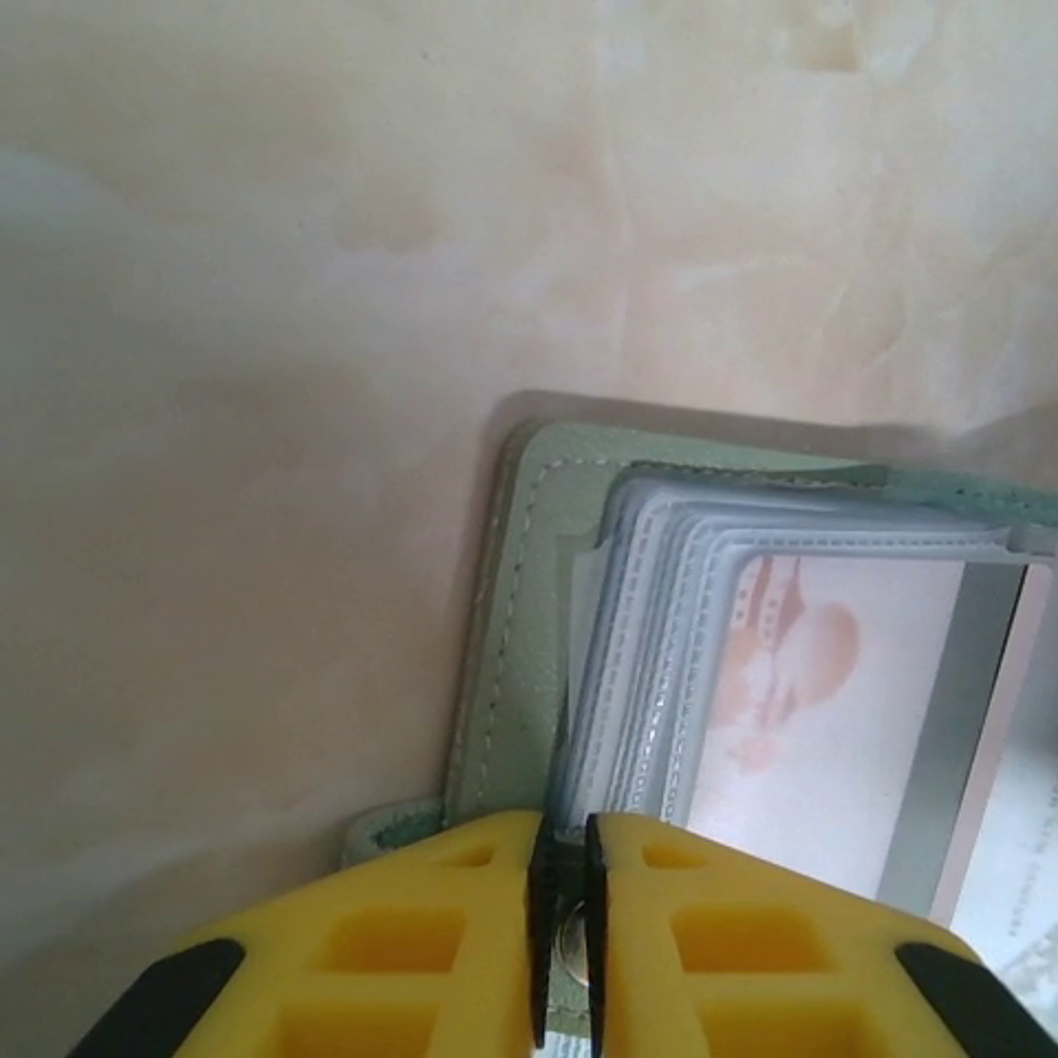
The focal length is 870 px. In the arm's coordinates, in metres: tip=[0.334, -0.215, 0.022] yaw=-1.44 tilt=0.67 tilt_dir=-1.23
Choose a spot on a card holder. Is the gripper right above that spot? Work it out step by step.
Card holder: pixel (512, 640)
Where the gripper would land: (568, 852)
Gap right in the picture ≈ -0.003 m
Gap up in the picture ≈ 0.024 m
Picture right, in the arm's axes = (cos(yaw), sin(yaw)) = (cos(-1.44), sin(-1.44)) = (0.130, -0.991)
Picture up, in the arm's axes = (-sin(yaw), cos(yaw)) = (0.991, 0.130)
Move = gap right × picture right + gap up × picture up = -0.003 × (0.130, -0.991) + 0.024 × (0.991, 0.130) = (0.023, 0.006) m
Goal = tip + move = (0.334, -0.215) + (0.023, 0.006) = (0.357, -0.209) m
Distance to move = √(0.023² + 0.006²) = 0.024 m
Lined up (within 0.02 m)? 0.024 ≥ 0.02, so no
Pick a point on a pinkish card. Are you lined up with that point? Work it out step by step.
Pinkish card: pixel (840, 706)
Where the gripper would land: (568, 852)
Gap right in the picture ≈ 0.036 m
Gap up in the picture ≈ 0.008 m
Picture right, in the arm's axes = (cos(yaw), sin(yaw)) = (cos(-1.44), sin(-1.44)) = (0.130, -0.991)
Picture up, in the arm's axes = (-sin(yaw), cos(yaw)) = (0.991, 0.130)
Move = gap right × picture right + gap up × picture up = 0.036 × (0.130, -0.991) + 0.008 × (0.991, 0.130) = (0.013, -0.035) m
Goal = tip + move = (0.334, -0.215) + (0.013, -0.035) = (0.347, -0.250) m
Distance to move = √(0.013² + (-0.035)²) = 0.037 m
Lined up (within 0.02 m)? 0.037 ≥ 0.02, so no
